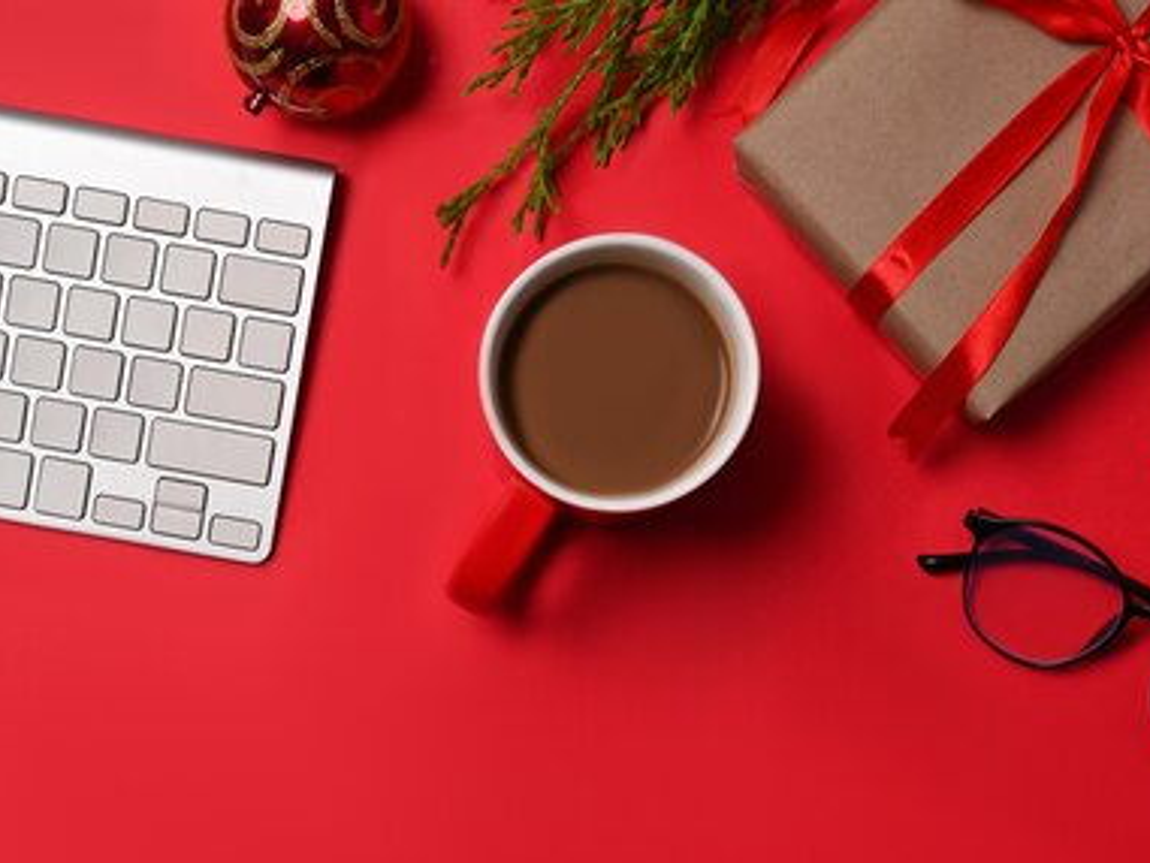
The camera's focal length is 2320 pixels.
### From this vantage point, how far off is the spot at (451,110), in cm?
About 74 cm.

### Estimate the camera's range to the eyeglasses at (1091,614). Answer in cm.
About 74 cm.

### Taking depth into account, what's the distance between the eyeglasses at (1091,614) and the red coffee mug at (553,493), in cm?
About 19 cm.

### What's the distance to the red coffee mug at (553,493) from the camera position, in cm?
About 67 cm.

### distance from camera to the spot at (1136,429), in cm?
About 74 cm.

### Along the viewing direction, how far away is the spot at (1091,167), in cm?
About 70 cm.

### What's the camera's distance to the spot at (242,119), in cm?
About 74 cm.

